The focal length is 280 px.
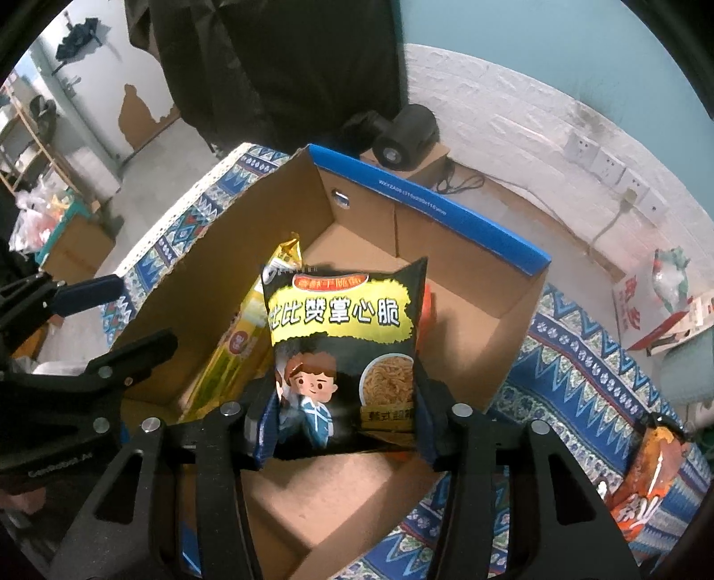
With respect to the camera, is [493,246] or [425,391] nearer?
[425,391]

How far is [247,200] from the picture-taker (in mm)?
214

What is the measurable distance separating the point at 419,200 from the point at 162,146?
2070mm

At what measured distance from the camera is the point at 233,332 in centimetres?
20.0

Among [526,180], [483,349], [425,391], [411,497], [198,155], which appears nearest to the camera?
[425,391]

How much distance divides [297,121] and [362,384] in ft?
2.033

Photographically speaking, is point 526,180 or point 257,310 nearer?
point 257,310

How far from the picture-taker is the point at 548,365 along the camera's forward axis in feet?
0.637

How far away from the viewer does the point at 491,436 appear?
0.199ft

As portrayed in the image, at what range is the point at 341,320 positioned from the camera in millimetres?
102

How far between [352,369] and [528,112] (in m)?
0.759

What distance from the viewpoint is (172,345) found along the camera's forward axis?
0.397 ft

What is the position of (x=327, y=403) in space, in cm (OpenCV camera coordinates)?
(-0.6, 4.0, 9.0)

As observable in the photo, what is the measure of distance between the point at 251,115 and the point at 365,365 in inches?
23.25

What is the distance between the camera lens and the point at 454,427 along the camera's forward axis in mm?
69

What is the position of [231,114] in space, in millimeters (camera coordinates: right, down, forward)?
(-263, -399, 500)

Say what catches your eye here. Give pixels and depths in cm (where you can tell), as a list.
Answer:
- tablecloth (580, 379)
- orange snack bag (647, 482)
- black spotlight (402, 134): 64.1 cm

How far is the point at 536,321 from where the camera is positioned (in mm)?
218
